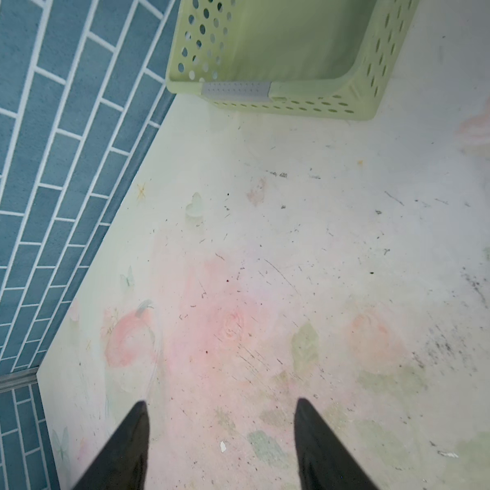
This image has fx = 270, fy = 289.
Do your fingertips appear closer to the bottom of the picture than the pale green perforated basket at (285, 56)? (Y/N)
Y.
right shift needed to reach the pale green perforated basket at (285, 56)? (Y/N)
Y.
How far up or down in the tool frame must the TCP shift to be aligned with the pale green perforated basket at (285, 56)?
Move 13.2 cm up.
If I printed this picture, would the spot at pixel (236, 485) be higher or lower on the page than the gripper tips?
The spot at pixel (236, 485) is lower in the picture.
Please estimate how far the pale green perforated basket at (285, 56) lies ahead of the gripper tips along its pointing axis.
Estimated 29.7 cm.
